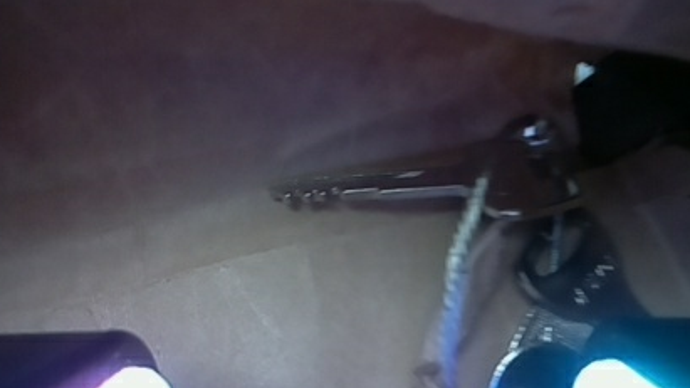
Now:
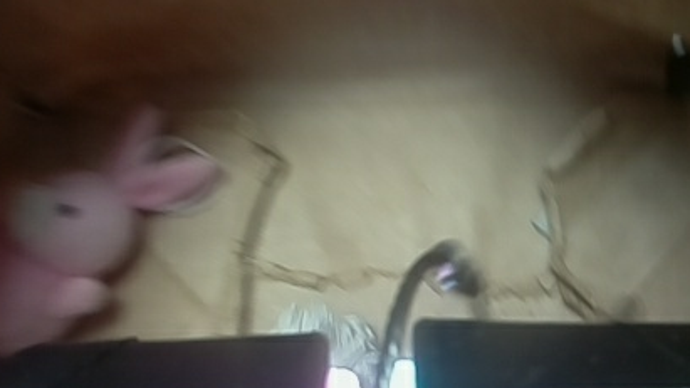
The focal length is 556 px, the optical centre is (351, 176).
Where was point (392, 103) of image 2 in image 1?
[98, 280]
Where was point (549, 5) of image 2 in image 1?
[361, 43]
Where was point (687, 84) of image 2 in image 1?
[619, 140]
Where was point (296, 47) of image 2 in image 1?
out of view
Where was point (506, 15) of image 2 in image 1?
[286, 74]
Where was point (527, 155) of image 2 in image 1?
[384, 329]
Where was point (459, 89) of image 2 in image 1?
[229, 226]
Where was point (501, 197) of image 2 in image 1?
out of view
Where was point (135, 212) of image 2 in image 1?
out of view
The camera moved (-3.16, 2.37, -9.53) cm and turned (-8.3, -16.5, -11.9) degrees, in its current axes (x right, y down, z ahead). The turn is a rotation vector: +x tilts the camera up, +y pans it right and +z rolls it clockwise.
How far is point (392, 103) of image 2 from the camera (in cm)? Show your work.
Match in image 1: (98, 280)
Lens distortion: small
With the camera's turn undone = (98, 280) rotated by (8.3, 16.5, 11.9) degrees = (268, 160)
Shift in x = 268 − 392 = -124 px
Pixels from centre = 268 − 351 = -83 px
Depth = (focal length × move right − pixels from centre × move ahead) ÷ shift = (556 × (-3.16) − (-83) × (-9.53)) ÷ (-124) = (-1756.96 − 790.99) ÷ (-124) = -2547.95 ÷ (-124) = 20.5 cm
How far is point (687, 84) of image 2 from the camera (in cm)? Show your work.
Match in image 1: (619, 140)
Lens distortion: too large to triangulate
Depth by eye ≈ 18.1 cm
